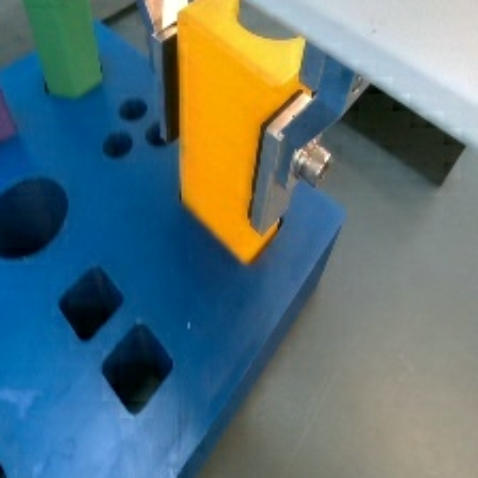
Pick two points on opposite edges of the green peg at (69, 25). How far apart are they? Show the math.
Actual span ≈ 3.6 cm
Opposite edges: (32, 32), (93, 22)
Apparent span = √((93 - 32)² + (32 - 22)²) = 62 px
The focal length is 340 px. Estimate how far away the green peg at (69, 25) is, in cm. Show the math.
Depth = focal length × actual span / apparent span = 340 × 3.6 / 62 = 19.7 cm
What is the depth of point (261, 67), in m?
0.105
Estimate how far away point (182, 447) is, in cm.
11.9
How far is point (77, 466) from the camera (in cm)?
11.6
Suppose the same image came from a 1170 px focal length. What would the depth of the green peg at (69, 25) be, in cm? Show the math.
Depth = focal length × actual span / apparent span = 1170 × 3.6 / 62 = 67.9 cm
